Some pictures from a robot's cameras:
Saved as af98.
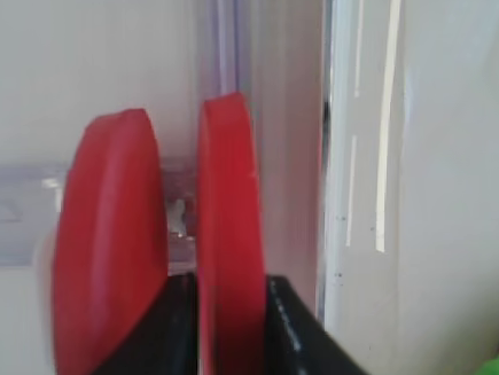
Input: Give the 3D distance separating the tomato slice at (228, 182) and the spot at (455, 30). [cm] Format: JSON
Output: {"estimate_cm": 9.6}
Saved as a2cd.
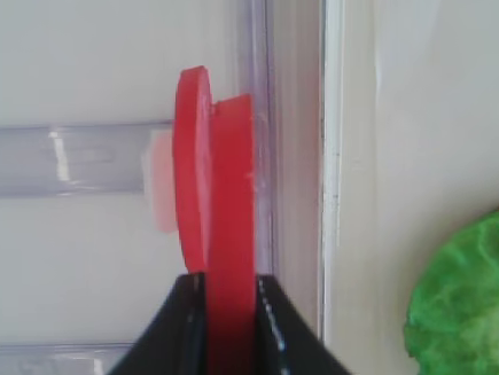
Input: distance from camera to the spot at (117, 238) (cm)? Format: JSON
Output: {"estimate_cm": 27.4}
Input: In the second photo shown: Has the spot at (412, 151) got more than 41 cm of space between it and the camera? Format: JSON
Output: {"estimate": false}
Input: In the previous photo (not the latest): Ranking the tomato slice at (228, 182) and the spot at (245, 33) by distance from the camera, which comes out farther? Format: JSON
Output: {"estimate": "spot at (245, 33)"}
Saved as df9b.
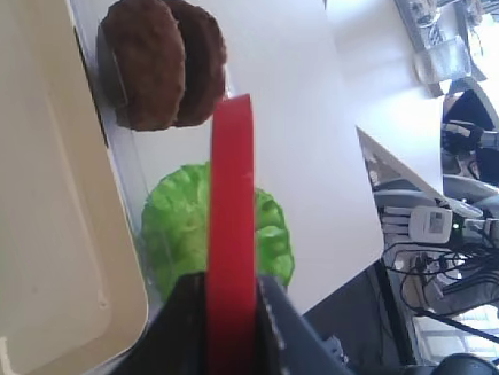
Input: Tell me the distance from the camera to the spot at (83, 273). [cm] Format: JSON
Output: {"estimate_cm": 35.4}
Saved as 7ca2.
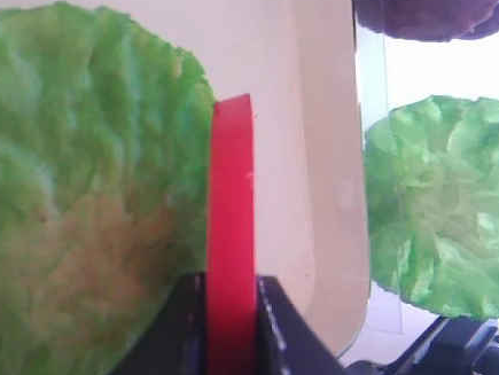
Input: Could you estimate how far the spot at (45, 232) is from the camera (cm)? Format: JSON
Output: {"estimate_cm": 13.5}
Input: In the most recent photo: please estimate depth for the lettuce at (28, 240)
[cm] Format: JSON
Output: {"estimate_cm": 13.2}
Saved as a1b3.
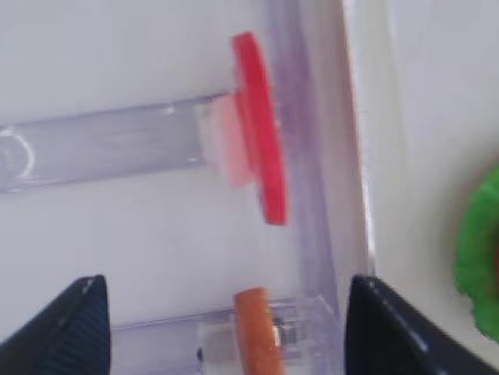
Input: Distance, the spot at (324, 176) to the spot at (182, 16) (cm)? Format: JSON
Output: {"estimate_cm": 10.6}
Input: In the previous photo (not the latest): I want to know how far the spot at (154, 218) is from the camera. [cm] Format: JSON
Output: {"estimate_cm": 16.2}
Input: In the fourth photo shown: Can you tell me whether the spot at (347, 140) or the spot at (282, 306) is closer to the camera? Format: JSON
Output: {"estimate": "spot at (282, 306)"}
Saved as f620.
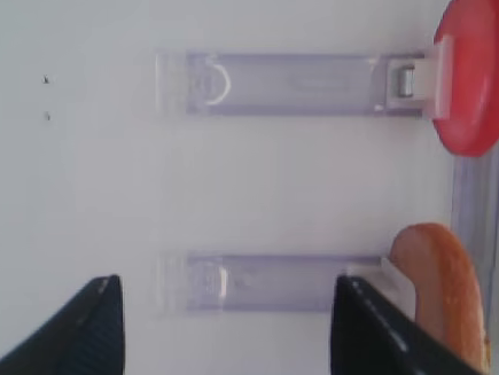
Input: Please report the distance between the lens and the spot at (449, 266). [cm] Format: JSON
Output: {"estimate_cm": 24.1}
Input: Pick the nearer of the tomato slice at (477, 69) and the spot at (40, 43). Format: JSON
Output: {"estimate": "tomato slice at (477, 69)"}
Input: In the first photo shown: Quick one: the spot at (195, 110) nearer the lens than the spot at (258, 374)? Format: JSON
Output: {"estimate": false}
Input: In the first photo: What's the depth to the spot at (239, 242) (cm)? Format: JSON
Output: {"estimate_cm": 9.6}
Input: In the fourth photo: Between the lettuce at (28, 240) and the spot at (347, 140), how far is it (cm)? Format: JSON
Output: {"estimate_cm": 16.1}
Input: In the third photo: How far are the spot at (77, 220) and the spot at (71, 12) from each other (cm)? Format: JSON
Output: {"estimate_cm": 13.5}
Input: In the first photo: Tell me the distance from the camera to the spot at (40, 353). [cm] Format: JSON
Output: {"estimate_cm": 19.9}
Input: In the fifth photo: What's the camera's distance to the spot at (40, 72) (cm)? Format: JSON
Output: {"estimate_cm": 26.4}
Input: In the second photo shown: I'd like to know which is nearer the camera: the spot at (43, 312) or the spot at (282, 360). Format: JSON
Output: {"estimate": "spot at (282, 360)"}
